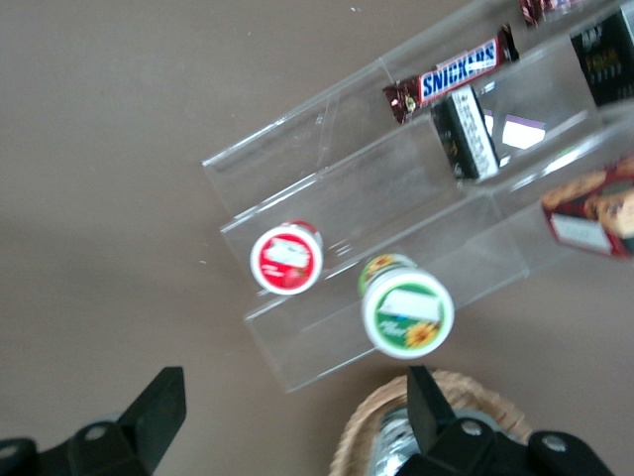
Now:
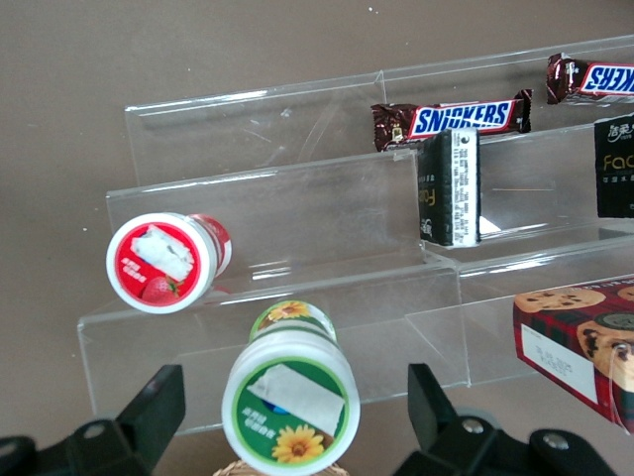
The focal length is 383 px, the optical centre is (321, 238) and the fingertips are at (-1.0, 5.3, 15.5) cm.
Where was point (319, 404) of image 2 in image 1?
[425, 305]
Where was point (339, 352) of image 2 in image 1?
[425, 273]
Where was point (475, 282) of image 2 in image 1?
[508, 197]
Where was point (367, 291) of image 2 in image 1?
[429, 231]
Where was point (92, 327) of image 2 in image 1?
[258, 316]
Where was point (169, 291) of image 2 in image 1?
[300, 276]
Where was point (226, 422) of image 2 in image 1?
[373, 334]
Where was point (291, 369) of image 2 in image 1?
[401, 290]
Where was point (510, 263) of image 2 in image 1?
[531, 173]
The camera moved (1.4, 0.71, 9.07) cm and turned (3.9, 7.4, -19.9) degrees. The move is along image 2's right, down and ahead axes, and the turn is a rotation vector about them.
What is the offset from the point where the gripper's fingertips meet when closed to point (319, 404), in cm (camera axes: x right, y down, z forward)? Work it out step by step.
In image 1: (425, 305)
Lens distortion: small
Corrected for the turn = (425, 305) rotated by (-3.9, -7.4, 19.9) degrees = (343, 353)
Shift in y = 353 - 404 = -51 px
Pixels from centre = 353 - 238 = 115 px
Depth = (focal length · move down - pixels from centre · move ahead) / shift = (383 · 0.71 - 115 · 9.07) / (-51) = (271.93 - 1043.05) / (-51) = -771.12 / (-51) = 15.1 cm
Right of the camera = (x - centre x) · depth / focal length = (319 - 321) · 15.1 / 383 = -0.1 cm
Down from the camera = (y - centre y) · depth / focal length = (404 - 238) · 15.1 / 383 = 6.5 cm
Offset = (right, down, depth) - fingertips = (-0.1, 6.5, 15.1) - (-1.0, 5.3, 15.5) = (0.9, 1.2, -0.4) cm
If I closed now, would that point be between the fingertips? maybe
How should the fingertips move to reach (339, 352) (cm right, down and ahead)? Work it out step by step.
In image 1: (425, 273)
Lens distortion: small
Corrected for the turn = (425, 273) rotated by (-3.9, -7.4, 19.9) degrees = (353, 322)
Shift in y = 322 - 352 = -30 px
Pixels from centre = 322 - 238 = 84 px
Depth = (focal length · move down - pixels from centre · move ahead) / shift = (383 · 0.71 - 84 · 9.07) / (-30) = (271.93 - 761.88) / (-30) = -489.95 / (-30) = 16.3 cm
Right of the camera = (x - centre x) · depth / focal length = (339 - 321) · 16.3 / 383 = 0.8 cm
Down from the camera = (y - centre y) · depth / focal length = (352 - 238) · 16.3 / 383 = 4.9 cm
Offset = (right, down, depth) - fingertips = (0.8, 4.9, 16.3) - (-1.0, 5.3, 15.5) = (1.8, -0.4, 0.8) cm
If I closed now, would that point be between the fingertips? maybe
